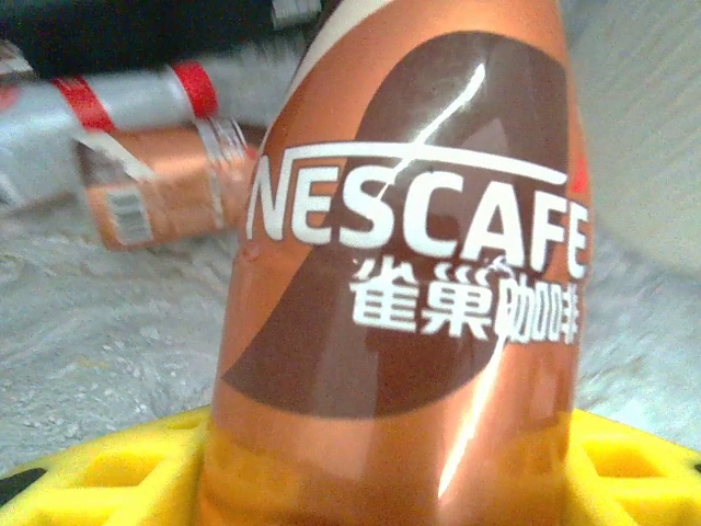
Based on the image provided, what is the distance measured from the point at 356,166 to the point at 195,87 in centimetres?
22.6

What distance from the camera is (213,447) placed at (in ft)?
0.211

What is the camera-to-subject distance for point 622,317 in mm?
295

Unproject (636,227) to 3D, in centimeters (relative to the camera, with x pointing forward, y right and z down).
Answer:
(29.7, 19.6, -2.5)

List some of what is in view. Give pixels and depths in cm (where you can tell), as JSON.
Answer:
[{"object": "pale marbled table", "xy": [110, 329], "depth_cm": 22.6}, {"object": "flat black case", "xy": [110, 27], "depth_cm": 22.9}, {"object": "clear red-banded bottle", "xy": [137, 101]}, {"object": "glossy orange-brown plastic bottle", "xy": [405, 274], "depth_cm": 5.6}]

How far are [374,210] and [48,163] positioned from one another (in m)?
0.218

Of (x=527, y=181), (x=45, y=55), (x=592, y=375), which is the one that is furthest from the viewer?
(x=592, y=375)

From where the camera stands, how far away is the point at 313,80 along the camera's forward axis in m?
0.068

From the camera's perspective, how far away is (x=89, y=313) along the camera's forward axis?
22.6 cm

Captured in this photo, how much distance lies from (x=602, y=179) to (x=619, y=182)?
1.2cm

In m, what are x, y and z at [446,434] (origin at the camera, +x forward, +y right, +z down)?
(0.053, 0.011, 0.021)

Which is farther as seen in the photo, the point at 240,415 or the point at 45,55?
the point at 45,55

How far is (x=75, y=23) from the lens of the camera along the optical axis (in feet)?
0.716

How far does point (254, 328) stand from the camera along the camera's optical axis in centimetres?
6.2

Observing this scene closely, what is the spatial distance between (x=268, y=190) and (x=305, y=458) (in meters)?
0.039

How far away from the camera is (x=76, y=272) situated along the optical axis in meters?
0.231

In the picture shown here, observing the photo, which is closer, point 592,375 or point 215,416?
point 215,416

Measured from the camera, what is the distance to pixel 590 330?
0.287m
